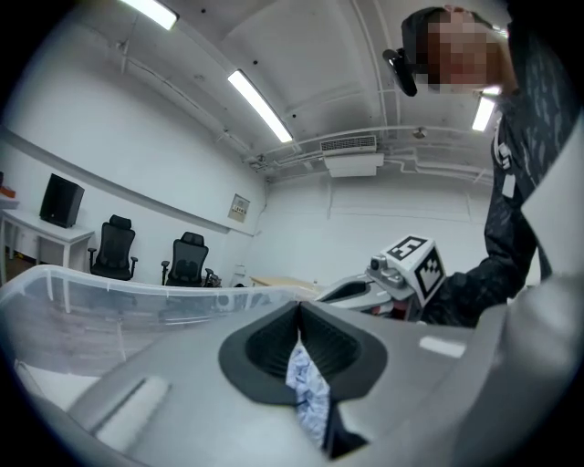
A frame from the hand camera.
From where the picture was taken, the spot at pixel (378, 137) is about 1.7 m away.
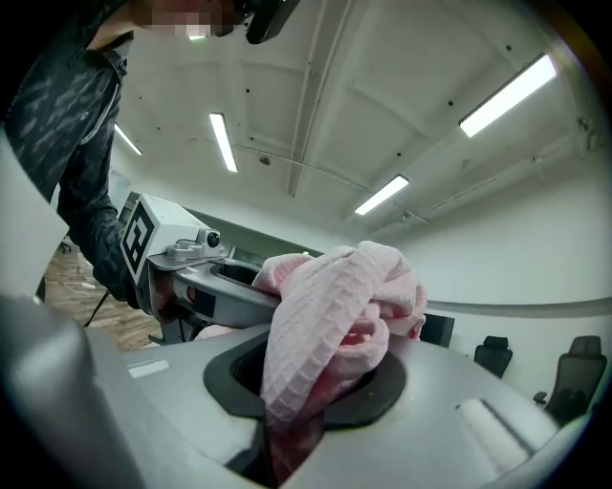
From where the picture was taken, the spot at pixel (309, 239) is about 3.6 m away.
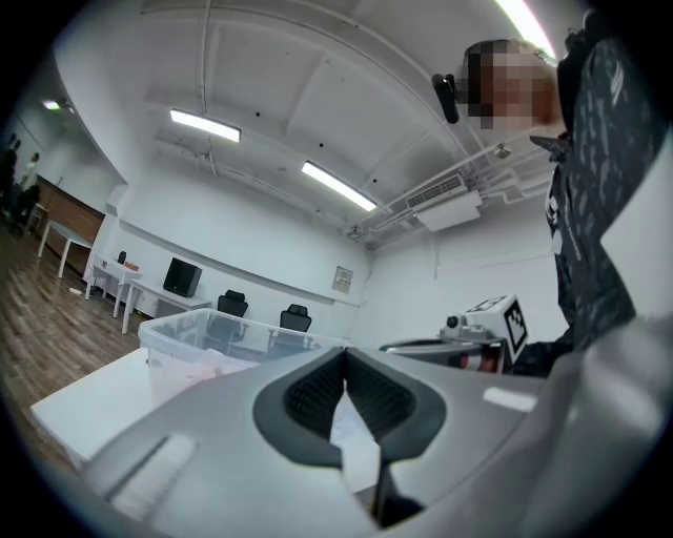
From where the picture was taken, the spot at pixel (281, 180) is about 2.6 m away.
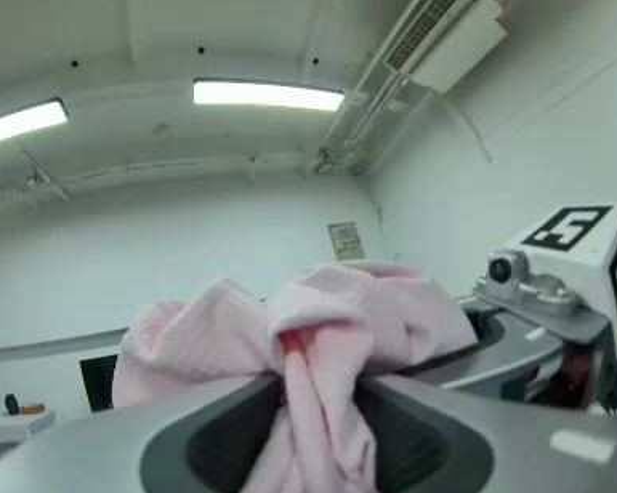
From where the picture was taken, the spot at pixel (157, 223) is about 2.4 m away.
